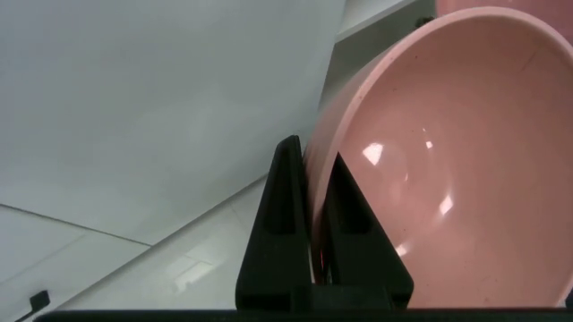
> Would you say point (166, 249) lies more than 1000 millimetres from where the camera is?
Nope.
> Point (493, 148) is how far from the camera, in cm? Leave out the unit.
16.0
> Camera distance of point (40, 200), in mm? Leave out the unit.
262
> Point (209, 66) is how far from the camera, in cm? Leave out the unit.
24.6
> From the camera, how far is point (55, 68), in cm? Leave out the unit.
17.4
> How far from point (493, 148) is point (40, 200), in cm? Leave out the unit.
35.1
